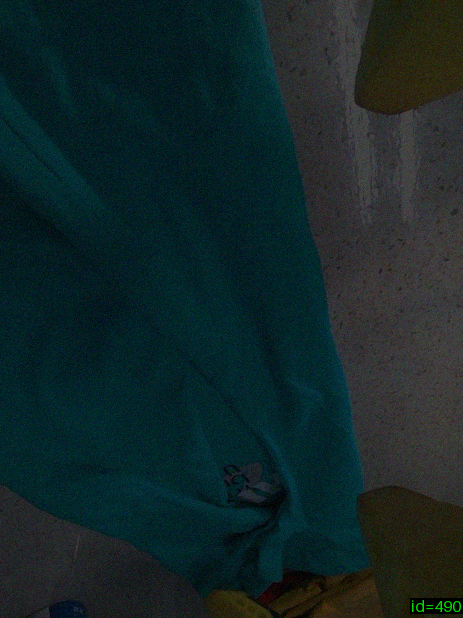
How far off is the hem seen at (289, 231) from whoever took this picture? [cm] 16.1 cm.
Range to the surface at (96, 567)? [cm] Maybe 36.1 cm.
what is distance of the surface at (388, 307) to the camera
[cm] 21.6 cm.
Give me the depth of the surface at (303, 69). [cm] About 12.8 cm from the camera.
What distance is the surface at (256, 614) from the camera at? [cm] I'd say 33.6 cm.
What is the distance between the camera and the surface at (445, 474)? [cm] It's about 40.9 cm away.
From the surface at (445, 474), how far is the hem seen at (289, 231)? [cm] approx 38.8 cm
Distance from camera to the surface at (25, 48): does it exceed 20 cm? Nope.
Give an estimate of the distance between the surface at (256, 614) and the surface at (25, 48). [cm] About 42.5 cm apart.
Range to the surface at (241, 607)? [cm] Looks like 33.8 cm.
